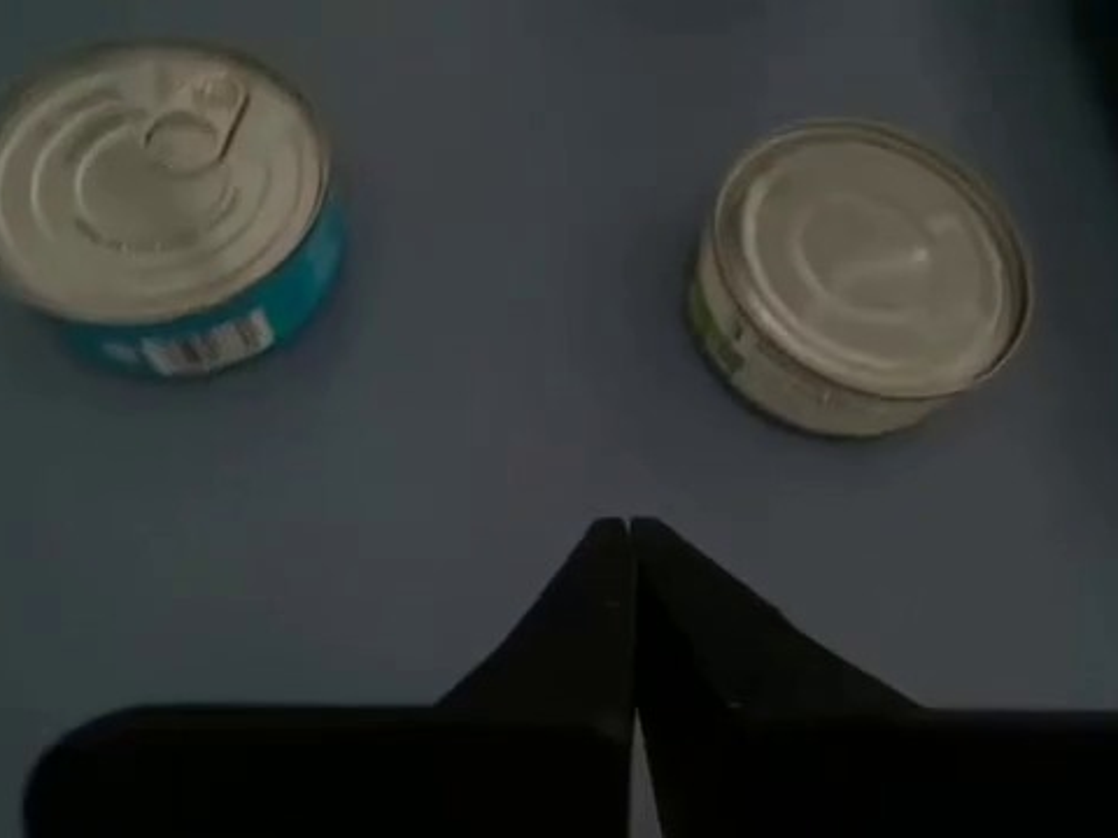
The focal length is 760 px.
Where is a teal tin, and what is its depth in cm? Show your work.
Pixel: (150, 189)
Edges: (3, 289), (318, 132)
Span in the image = sqrt((318 - 3)^2 + (289 - 132)^2) = 352 px
Physical span ≈ 8.1 cm
Distance = focal length * physical span / span in the image = 760 * 8.1 / 352 = 17.5 cm
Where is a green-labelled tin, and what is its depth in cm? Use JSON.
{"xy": [865, 266], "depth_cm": 19.5}
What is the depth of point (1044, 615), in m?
0.197
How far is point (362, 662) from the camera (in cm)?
17.4
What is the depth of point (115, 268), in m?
0.173
